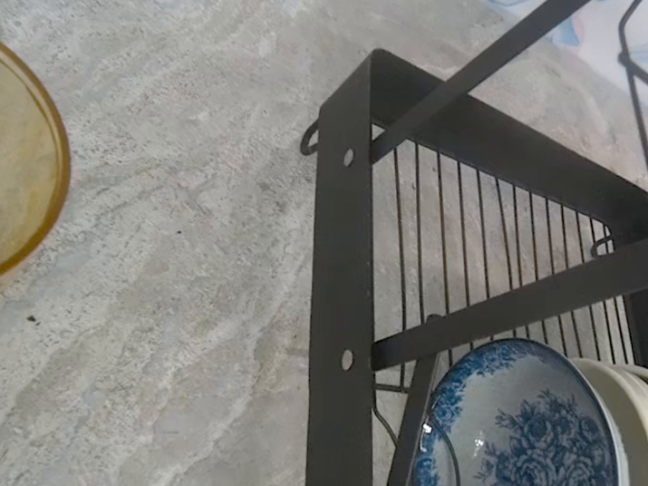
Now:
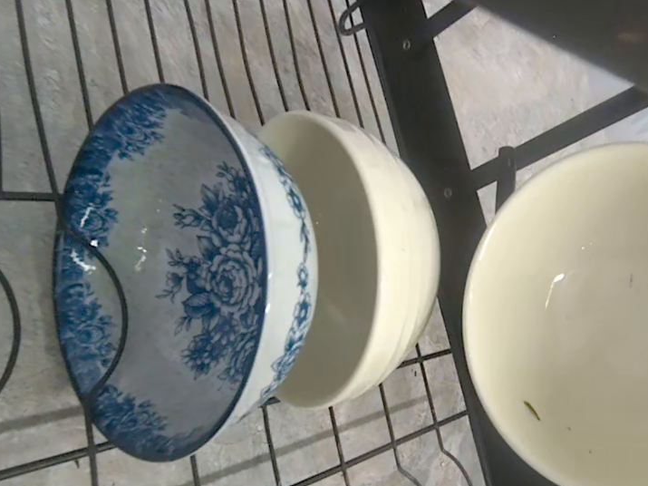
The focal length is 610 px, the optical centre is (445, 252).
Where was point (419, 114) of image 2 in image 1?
out of view
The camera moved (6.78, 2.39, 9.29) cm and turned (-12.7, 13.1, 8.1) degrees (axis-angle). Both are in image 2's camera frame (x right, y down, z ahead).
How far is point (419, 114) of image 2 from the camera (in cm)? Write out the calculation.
Match in image 1: out of view, so can't triangulate
Estimated depth ≈ 38.8 cm
